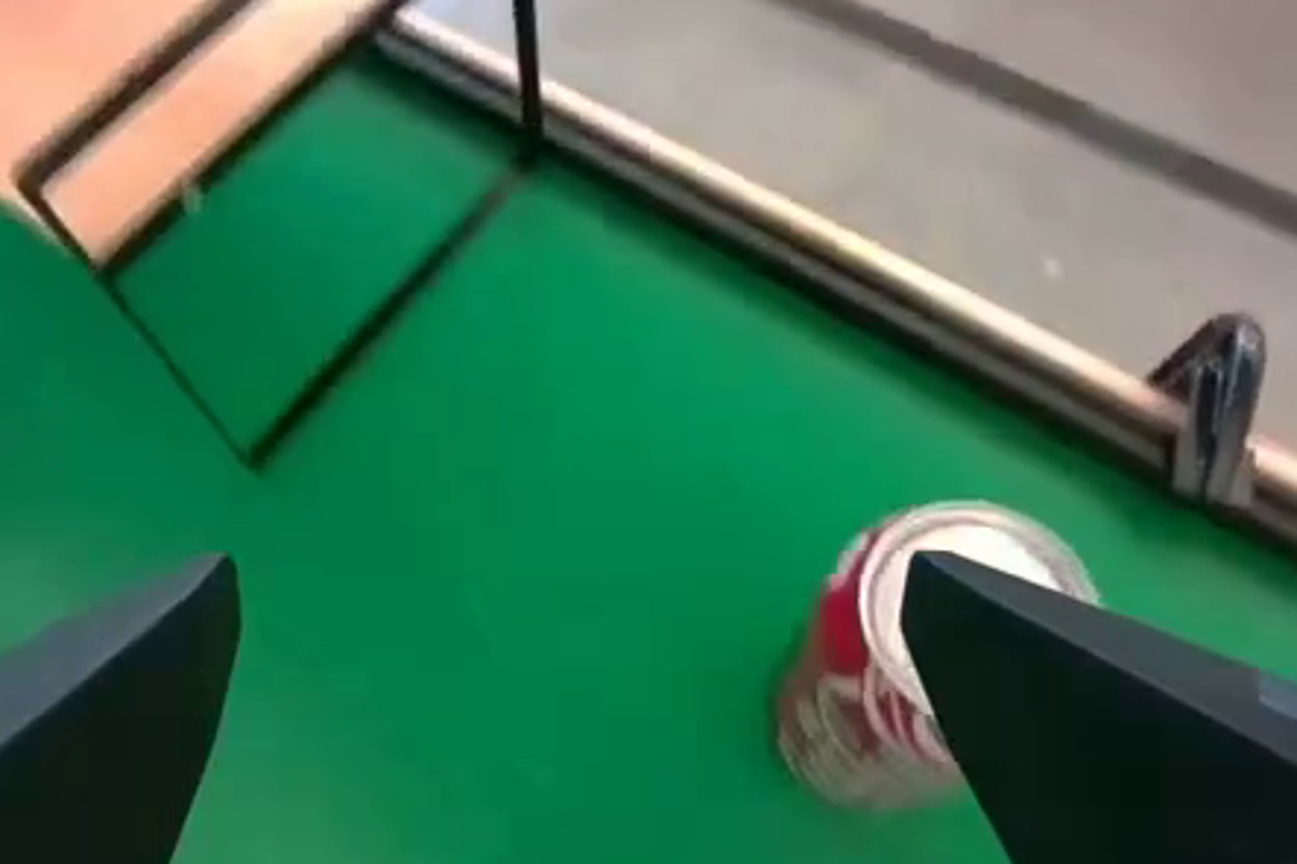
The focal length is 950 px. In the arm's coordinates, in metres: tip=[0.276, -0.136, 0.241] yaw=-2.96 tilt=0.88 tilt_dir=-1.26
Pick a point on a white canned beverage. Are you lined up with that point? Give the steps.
White canned beverage: at (856, 727)
Going straight down, the gripper lands at: (656, 859)
Error right in the picture ≈ 0.056 m
Error up in the picture ≈ 0.021 m
Picture right, in the arm's axes = (cos(yaw), sin(yaw)) = (cos(-2.96), sin(-2.96)) = (-0.984, -0.181)
Picture up, in the arm's axes = (-sin(yaw), cos(yaw)) = (0.181, -0.984)
Move = error right · picture right + error up · picture up = 0.056 · (-0.984, -0.181) + 0.021 · (0.181, -0.984) = (-0.051, -0.031) m
New position = tip + move = (0.276, -0.136) + (-0.051, -0.031) = (0.225, -0.167) m
Distance to move = √((-0.051)² + (-0.031)²) = 0.060 m
Lined up (within 0.02 m)? 0.060 ≥ 0.02, so no
